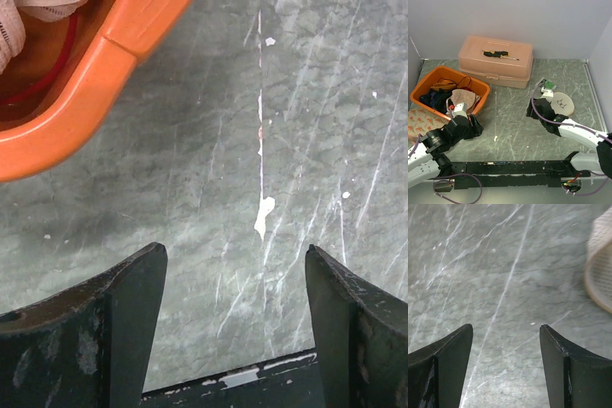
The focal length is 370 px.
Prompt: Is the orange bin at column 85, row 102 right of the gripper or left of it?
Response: Left

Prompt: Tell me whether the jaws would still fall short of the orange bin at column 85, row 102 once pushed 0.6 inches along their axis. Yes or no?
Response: Yes

